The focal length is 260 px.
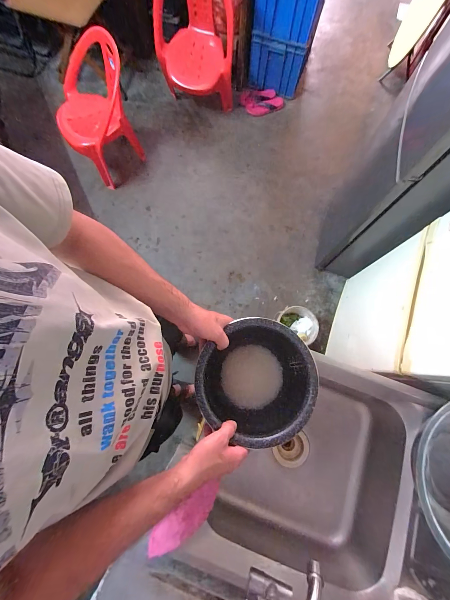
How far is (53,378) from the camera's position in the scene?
0.231 m

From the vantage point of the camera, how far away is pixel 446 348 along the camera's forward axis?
0.607m

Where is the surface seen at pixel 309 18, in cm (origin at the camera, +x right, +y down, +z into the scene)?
(47.2, -155.9, 140.5)

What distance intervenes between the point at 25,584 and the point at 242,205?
1.715 metres

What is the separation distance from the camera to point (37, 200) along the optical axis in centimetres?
30.0

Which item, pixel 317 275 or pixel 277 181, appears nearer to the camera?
pixel 317 275

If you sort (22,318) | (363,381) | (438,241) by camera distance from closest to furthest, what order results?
(22,318) → (363,381) → (438,241)

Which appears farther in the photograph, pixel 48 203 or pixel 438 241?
pixel 438 241

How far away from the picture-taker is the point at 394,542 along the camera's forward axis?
0.581 meters

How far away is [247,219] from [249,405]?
52.55 inches

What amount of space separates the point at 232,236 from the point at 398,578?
1.501m

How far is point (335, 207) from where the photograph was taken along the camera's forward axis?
163.5 centimetres

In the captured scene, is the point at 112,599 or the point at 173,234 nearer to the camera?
the point at 112,599

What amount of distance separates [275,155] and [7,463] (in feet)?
6.623

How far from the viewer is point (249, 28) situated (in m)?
1.649

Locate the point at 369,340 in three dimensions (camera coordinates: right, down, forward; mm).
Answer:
(631, 177, 1105)

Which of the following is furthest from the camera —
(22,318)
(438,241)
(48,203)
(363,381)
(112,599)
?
(438,241)

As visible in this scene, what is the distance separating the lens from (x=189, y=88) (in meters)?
1.629

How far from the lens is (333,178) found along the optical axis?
5.668ft

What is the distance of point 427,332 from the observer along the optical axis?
2.274ft

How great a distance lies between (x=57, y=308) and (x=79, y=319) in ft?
0.078

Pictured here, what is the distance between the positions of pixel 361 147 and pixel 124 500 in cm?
221.5

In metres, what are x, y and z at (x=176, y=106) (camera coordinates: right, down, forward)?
(-0.358, -1.450, 1.923)
